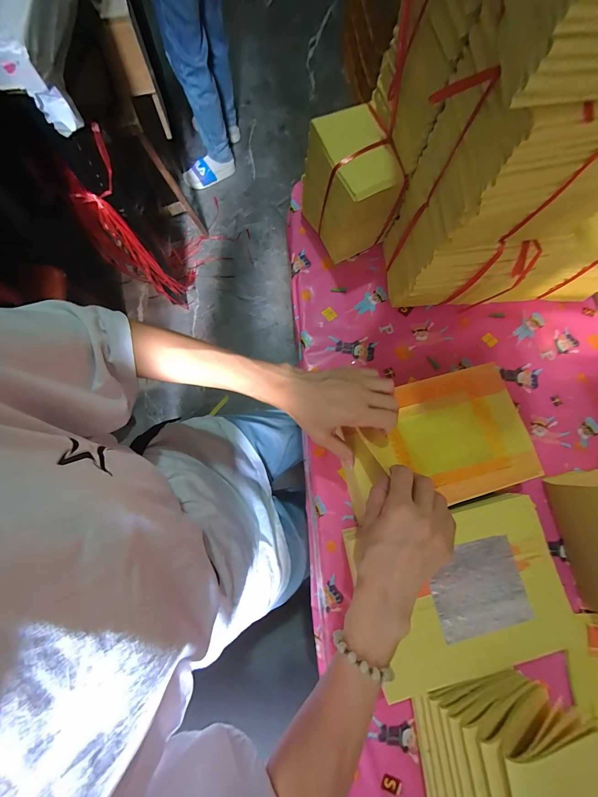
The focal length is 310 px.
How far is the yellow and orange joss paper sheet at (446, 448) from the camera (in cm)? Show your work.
Edges: (344, 474), (525, 425)
Real size: about 23.5 cm
Apparent size = sqrt((525 - 344)^2 + (474 - 425)^2) = 188 px
Distance = focal length * real size / apparent size = 310 * 23.5 / 188 = 38.8 cm
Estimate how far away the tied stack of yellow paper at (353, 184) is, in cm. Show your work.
Edges: (351, 107), (351, 257)
Real size: about 22.3 cm
Apparent size = 257 - 107 = 150 px
Distance = focal length * real size / apparent size = 310 * 22.3 / 150 = 46.1 cm
